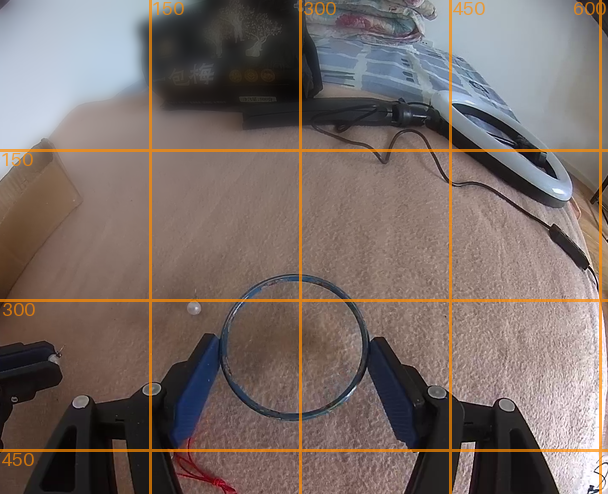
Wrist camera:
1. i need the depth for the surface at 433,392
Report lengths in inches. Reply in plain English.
The depth of the surface at 433,392 is 2.7 in.
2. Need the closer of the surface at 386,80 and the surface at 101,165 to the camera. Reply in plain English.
Measured from the camera, the closer of the surface at 386,80 and the surface at 101,165 is the surface at 101,165.
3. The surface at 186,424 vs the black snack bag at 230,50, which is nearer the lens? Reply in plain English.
Between the black snack bag at 230,50 and the surface at 186,424, the nearer to the camera turns out to be the surface at 186,424.
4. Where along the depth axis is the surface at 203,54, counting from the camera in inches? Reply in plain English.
The estimated depth of the surface at 203,54 from the camera is 9.1 in.
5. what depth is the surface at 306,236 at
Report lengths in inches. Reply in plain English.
Along the camera's viewing axis, the surface at 306,236 is 6.9 in out.
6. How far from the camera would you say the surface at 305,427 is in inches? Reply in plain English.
The depth of the surface at 305,427 is 4.2 in.
